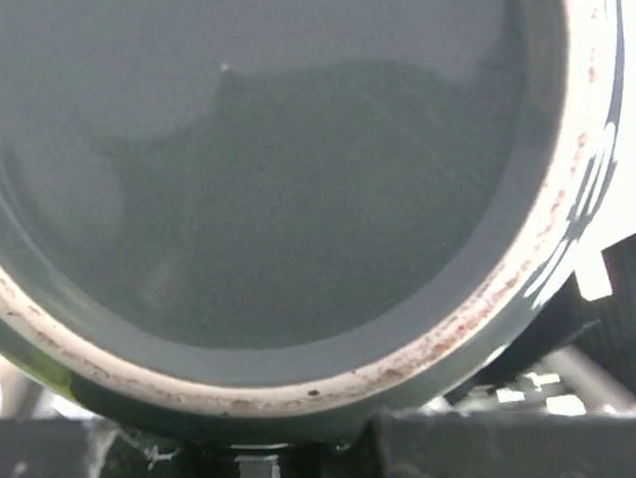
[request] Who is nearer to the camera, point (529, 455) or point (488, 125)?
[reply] point (529, 455)
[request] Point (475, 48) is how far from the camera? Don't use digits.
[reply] sixty-three millimetres
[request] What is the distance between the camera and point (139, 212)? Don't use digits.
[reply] sixty-two millimetres
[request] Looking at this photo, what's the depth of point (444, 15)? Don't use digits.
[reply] sixty-three millimetres
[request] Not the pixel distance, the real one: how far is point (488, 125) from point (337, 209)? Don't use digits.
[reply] twenty millimetres
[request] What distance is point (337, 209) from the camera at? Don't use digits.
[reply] sixty-four millimetres
